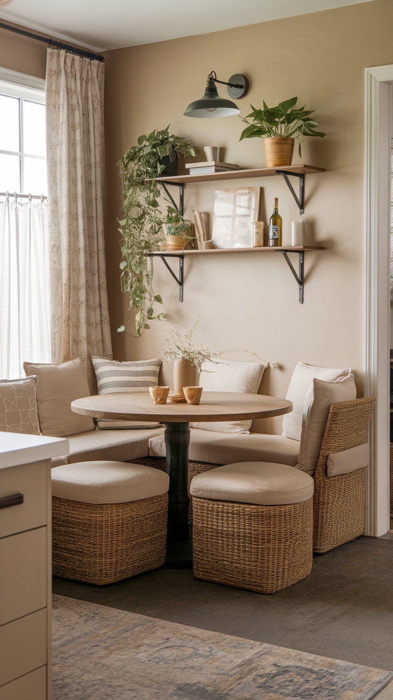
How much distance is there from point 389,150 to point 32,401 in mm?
2356

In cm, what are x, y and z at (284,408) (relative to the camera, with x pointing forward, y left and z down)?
(344, -40, 27)

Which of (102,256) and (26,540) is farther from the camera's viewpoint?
(102,256)

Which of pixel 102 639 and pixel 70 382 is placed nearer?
pixel 102 639

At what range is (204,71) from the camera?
4.59 m

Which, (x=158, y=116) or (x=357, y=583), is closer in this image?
(x=357, y=583)

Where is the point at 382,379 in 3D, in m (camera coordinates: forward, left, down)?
(4.06, -1.01, 0.16)

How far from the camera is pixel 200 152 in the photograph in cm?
465

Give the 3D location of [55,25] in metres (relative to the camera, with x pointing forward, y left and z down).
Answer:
(4.45, 0.84, -1.94)

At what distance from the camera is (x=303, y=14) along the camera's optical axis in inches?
164

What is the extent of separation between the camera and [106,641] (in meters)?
2.68

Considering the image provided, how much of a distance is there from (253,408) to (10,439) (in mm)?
1616

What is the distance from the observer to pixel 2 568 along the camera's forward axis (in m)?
1.80

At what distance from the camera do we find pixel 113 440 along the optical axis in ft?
13.5

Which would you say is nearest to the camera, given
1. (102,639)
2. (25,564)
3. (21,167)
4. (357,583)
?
(25,564)

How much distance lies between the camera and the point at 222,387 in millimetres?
4402

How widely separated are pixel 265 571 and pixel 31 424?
1.53 m

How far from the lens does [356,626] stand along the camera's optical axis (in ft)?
9.27

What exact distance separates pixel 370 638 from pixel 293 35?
10.5 ft

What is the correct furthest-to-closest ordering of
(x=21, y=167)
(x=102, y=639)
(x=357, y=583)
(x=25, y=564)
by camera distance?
1. (x=21, y=167)
2. (x=357, y=583)
3. (x=102, y=639)
4. (x=25, y=564)

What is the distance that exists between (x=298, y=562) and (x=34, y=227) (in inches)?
101

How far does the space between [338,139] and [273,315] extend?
105 cm

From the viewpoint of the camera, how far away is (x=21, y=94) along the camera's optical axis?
455 cm
